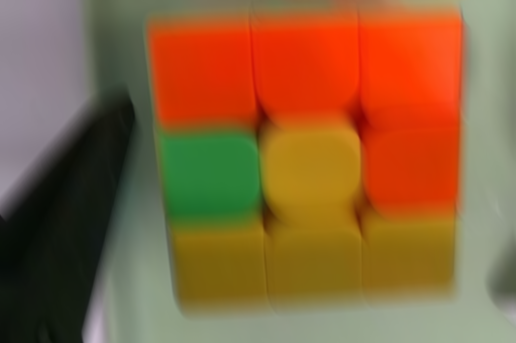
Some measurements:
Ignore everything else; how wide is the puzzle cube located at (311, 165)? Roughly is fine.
around 2 centimetres

